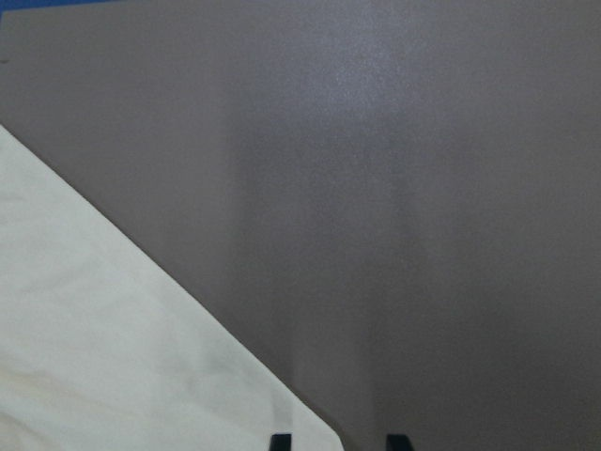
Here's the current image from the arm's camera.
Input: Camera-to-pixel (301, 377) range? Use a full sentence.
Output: The z-distance from the camera to pixel (301, 377) is 183 mm.
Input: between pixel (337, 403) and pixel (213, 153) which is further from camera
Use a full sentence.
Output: Of pixel (337, 403) and pixel (213, 153), the one with the larger depth is pixel (213, 153).
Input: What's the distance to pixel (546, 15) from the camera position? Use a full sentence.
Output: Seen from the camera, pixel (546, 15) lies at a depth of 210 mm.
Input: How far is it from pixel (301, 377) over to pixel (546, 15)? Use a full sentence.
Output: Measured in 3D, the distance from pixel (301, 377) to pixel (546, 15) is 206 mm.
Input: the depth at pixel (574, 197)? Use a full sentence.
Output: The camera is separated from pixel (574, 197) by 189 mm.
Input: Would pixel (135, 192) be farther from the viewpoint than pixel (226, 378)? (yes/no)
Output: yes
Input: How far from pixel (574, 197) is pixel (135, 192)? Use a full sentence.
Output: Going straight from pixel (135, 192) to pixel (574, 197) covers 200 mm.
